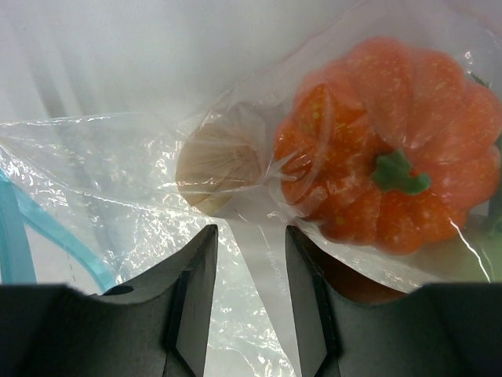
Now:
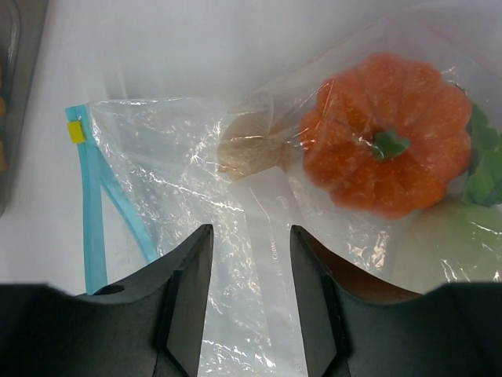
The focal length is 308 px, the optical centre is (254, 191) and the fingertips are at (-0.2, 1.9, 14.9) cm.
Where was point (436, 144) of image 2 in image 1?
[458, 169]
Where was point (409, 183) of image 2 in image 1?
[422, 217]
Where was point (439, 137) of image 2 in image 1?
[463, 159]
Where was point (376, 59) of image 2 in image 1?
[374, 51]
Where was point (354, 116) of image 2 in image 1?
[348, 134]
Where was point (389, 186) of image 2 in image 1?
[395, 221]
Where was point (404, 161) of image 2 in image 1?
[415, 191]
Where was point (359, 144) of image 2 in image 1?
[355, 170]
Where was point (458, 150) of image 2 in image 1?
[487, 174]
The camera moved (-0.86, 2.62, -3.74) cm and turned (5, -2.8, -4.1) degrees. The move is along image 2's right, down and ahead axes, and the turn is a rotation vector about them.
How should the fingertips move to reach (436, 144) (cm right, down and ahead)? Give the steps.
Same point in image 1: (458, 169)
Lens distortion: small
Corrected for the turn = (458, 169) rotated by (-5, 2.8, 4.1) degrees = (480, 211)
Shift in y = 211 − 144 = 67 px
Pixels from centre = 211 − 191 = 20 px
Depth = (focal length × move down − pixels from centre × move ahead) / shift = (308 × 2.62 − 20 × (-3.74)) / 67 = (806.96 − (-74.8)) / 67 = 881.76 / 67 = 13.2 cm
Right of the camera = (x − centre x) × depth / focal length = (436 − 254) × 13.2 / 308 = 7.8 cm
Down from the camera = (y − centre y) × depth / focal length = (144 − 191) × 13.2 / 308 = -2.0 cm
From the fingertips = (right, down, depth) − fingertips = (7.8, -2.0, 13.2) − (-0.2, 1.9, 14.9) = (8.0, -3.9, -1.7) cm
Between the fingers? no
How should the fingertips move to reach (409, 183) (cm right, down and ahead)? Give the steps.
Same point in image 1: (422, 217)
Lens distortion: small
Corrected for the turn = (422, 217) rotated by (-5, 2.8, 4.1) degrees = (441, 259)
Shift in y = 259 − 183 = 76 px
Pixels from centre = 259 − 191 = 68 px
Depth = (focal length × move down − pixels from centre × move ahead) / shift = (308 × 2.62 − 68 × (-3.74)) / 76 = (806.96 − (-254.32)) / 76 = 1061.28 / 76 = 14.0 cm
Right of the camera = (x − centre x) × depth / focal length = (409 − 254) × 14.0 / 308 = 7.0 cm
Down from the camera = (y − centre y) × depth / focal length = (183 − 191) × 14.0 / 308 = -0.4 cm
From the fingertips = (right, down, depth) − fingertips = (7.0, -0.4, 14.0) − (-0.2, 1.9, 14.9) = (7.2, -2.3, -0.9) cm
Between the fingers? no
